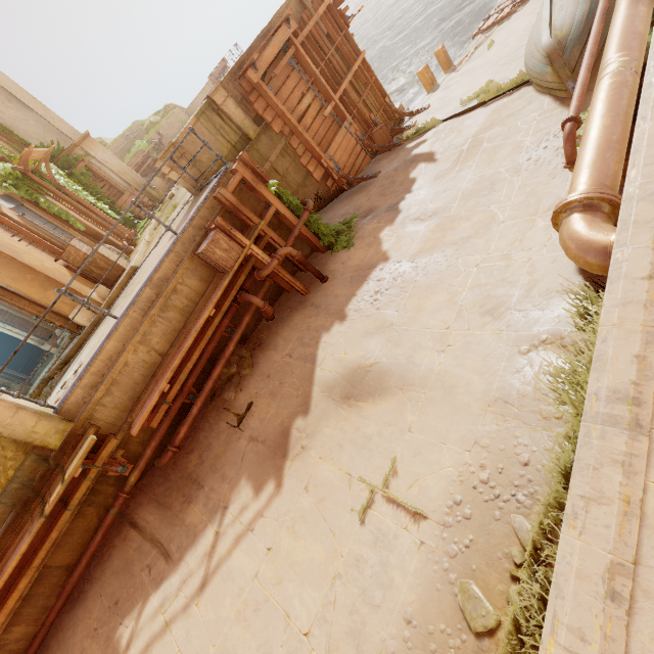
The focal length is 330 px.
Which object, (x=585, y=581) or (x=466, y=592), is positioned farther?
(x=466, y=592)

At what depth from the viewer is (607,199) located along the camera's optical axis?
378 cm

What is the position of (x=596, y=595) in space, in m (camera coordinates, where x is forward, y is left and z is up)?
(1.83, -1.51, -1.50)

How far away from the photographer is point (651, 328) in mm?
2297

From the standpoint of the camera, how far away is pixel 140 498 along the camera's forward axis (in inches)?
238

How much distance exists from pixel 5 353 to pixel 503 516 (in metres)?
21.8

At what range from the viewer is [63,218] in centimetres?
1202

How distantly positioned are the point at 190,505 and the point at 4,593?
2913 mm

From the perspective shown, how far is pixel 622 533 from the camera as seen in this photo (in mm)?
1889

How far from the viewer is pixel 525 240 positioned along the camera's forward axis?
532 centimetres

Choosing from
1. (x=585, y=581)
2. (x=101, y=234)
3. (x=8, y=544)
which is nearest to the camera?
(x=585, y=581)

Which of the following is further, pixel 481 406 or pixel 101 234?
pixel 101 234

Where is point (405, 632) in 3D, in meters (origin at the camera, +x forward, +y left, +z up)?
(3.01, -0.72, -2.80)

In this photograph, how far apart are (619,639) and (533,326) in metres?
3.15

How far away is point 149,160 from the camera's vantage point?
2427 centimetres

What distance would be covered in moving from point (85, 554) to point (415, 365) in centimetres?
651

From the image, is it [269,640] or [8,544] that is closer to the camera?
[269,640]

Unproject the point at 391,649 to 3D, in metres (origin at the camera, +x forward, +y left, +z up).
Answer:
(2.99, -0.59, -2.94)

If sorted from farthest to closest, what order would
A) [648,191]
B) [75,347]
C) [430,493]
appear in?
[75,347] → [430,493] → [648,191]

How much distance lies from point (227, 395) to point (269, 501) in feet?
8.11

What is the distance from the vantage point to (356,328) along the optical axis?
20.7ft

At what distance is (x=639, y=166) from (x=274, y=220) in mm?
6578

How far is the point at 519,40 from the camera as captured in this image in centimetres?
1123
